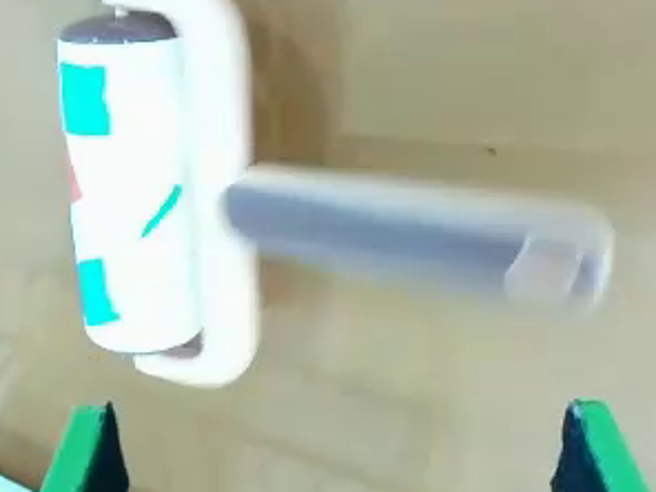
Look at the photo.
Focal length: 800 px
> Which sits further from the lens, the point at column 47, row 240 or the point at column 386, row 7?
the point at column 47, row 240
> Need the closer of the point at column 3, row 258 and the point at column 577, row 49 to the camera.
the point at column 577, row 49
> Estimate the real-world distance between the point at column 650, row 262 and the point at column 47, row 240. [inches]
about 8.7 inches
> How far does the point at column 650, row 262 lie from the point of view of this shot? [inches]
about 9.4 inches
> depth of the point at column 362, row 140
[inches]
about 9.8 inches
